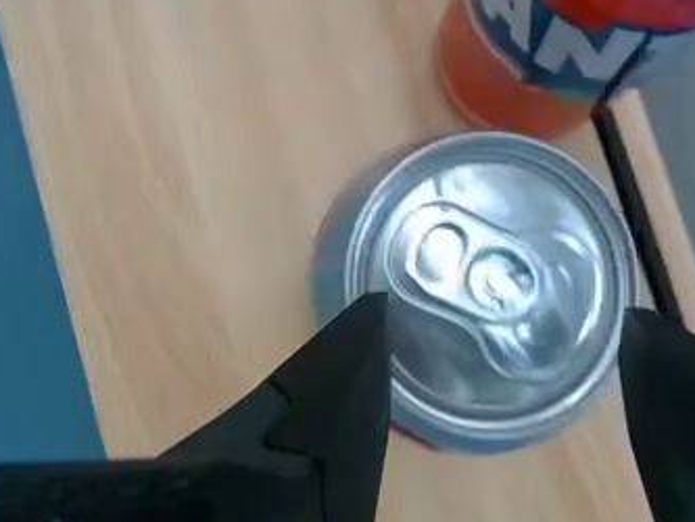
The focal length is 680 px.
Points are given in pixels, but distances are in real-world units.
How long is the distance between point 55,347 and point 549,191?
0.22 metres

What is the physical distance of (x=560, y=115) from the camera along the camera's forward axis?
20.0 centimetres

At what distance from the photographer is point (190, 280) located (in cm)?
23.4

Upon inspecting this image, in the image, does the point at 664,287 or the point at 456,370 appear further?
the point at 664,287

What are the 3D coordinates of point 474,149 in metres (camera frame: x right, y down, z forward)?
(0.026, -0.022, 0.133)

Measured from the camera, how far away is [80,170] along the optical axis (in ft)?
0.77

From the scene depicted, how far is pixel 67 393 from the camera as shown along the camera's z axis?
277 millimetres

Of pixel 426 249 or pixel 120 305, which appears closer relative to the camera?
pixel 426 249

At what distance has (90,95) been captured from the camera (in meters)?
0.24

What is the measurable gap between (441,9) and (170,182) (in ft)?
0.39

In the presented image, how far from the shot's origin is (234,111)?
9.48 inches

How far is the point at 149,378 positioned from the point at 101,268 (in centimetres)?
3.9

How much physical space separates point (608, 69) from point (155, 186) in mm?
151

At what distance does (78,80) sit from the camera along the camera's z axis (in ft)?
0.78

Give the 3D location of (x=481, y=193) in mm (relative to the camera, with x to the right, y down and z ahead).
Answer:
(26, -13, 130)

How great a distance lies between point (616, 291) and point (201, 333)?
0.15 metres

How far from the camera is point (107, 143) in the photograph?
0.778 ft

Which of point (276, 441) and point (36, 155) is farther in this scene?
point (36, 155)

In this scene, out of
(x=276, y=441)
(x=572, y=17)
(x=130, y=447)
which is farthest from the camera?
(x=130, y=447)

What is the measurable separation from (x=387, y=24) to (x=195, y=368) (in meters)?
0.14

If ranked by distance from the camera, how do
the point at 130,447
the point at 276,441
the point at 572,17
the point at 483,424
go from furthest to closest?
the point at 130,447 → the point at 572,17 → the point at 483,424 → the point at 276,441

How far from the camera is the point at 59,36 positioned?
0.787 ft

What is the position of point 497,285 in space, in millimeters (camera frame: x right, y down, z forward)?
(29, 4, 126)
